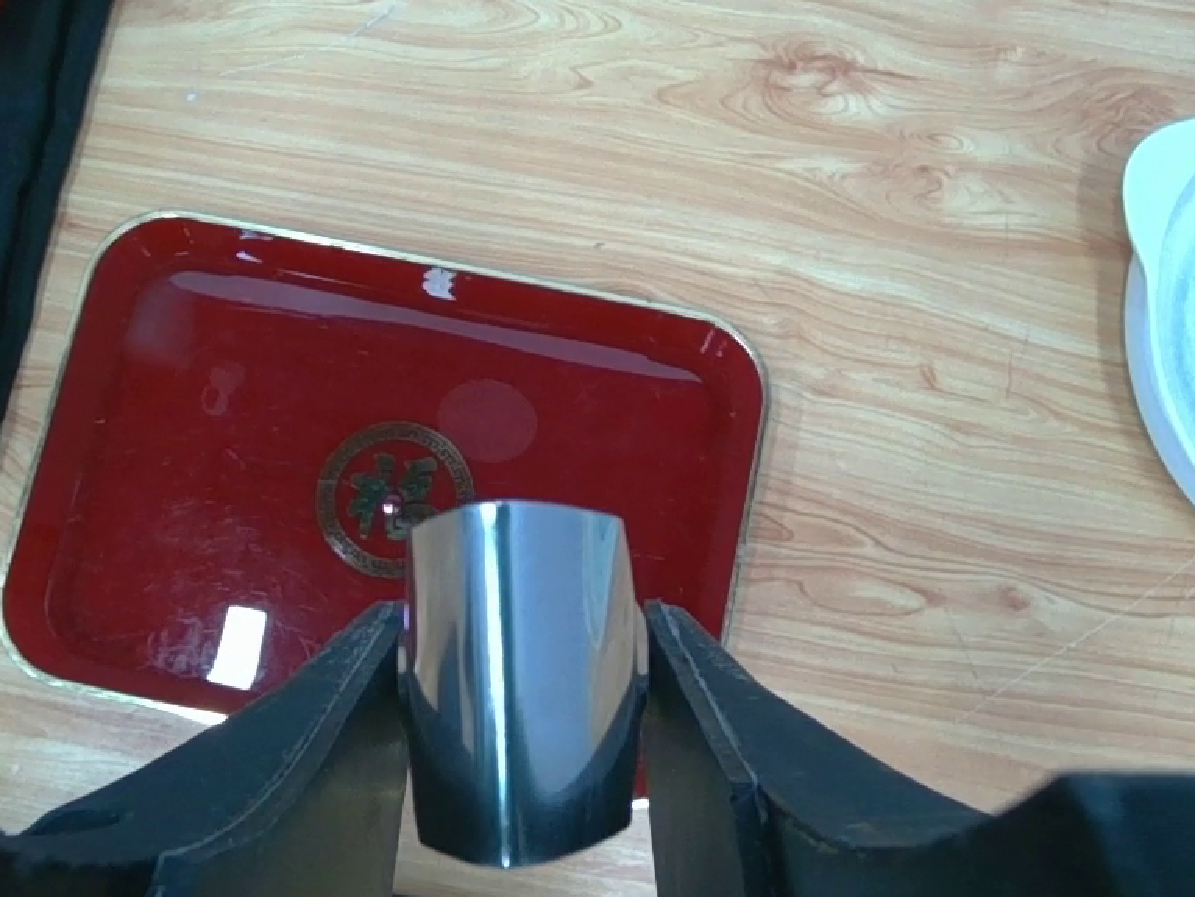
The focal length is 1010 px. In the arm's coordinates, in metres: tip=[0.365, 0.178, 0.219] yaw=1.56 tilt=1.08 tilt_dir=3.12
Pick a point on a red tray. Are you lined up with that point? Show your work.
Red tray: pixel (241, 426)
Going straight down, the gripper lands at: (517, 631)
Gap right in the picture ≈ -0.100 m
Gap up in the picture ≈ 0.090 m
Picture right, in the arm's axes = (cos(yaw), sin(yaw)) = (cos(1.56), sin(1.56)) = (0.011, 1.000)
Picture up, in the arm's axes = (-sin(yaw), cos(yaw)) = (-1.000, 0.011)
Move = gap right × picture right + gap up × picture up = -0.100 × (0.011, 1.000) + 0.090 × (-1.000, 0.011) = (-0.091, -0.099) m
Goal = tip + move = (0.365, 0.178) + (-0.091, -0.099) = (0.274, 0.079) m
Distance to move = √((-0.091)² + (-0.099)²) = 0.134 m
Lined up (within 0.02 m)? 0.134 ≥ 0.02, so no
